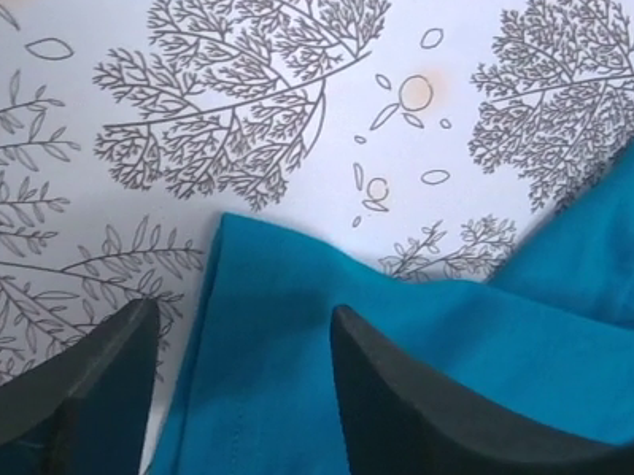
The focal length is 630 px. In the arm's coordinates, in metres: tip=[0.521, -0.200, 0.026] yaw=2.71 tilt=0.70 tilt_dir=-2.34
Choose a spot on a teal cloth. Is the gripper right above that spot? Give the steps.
Teal cloth: at (618, 328)
Going straight down, the gripper lands at: (231, 304)
Error right in the image ≈ 0.120 m
Error up in the image ≈ -0.017 m
Image right, in the arm's axes = (cos(yaw), sin(yaw)) = (cos(2.71), sin(2.71)) = (-0.908, 0.418)
Image up, in the arm's axes = (-sin(yaw), cos(yaw)) = (-0.418, -0.908)
Move = error right * image right + error up * image up = 0.120 * (-0.908, 0.418) + (-0.017) * (-0.418, -0.908) = (-0.102, 0.066) m
Target = tip + move = (0.521, -0.200) + (-0.102, 0.066) = (0.419, -0.134) m
Distance to move = sqrt((-0.102)^2 + 0.066^2) = 0.121 m
Lined up (within 0.02 m)? 0.121 >= 0.02, so no
